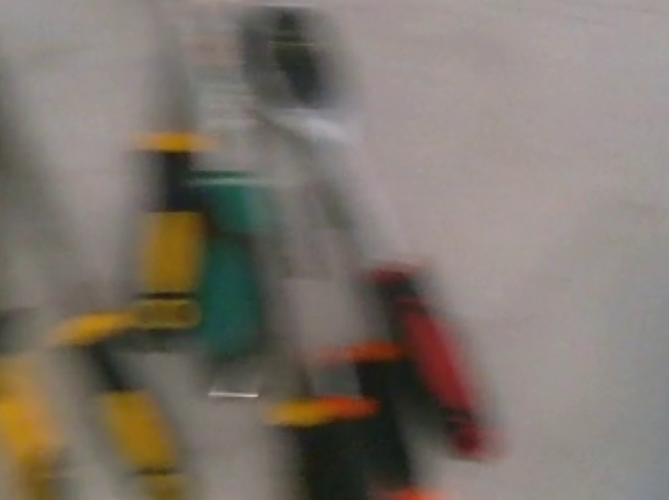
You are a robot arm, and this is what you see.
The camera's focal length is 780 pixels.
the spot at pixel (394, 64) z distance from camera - 24.7 centimeters.
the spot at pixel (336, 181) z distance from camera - 23.9 centimeters.
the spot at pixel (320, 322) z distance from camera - 23.7 centimeters.
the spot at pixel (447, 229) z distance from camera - 25.2 centimeters.
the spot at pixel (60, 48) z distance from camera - 21.7 centimeters.
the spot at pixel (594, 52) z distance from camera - 27.0 centimeters.
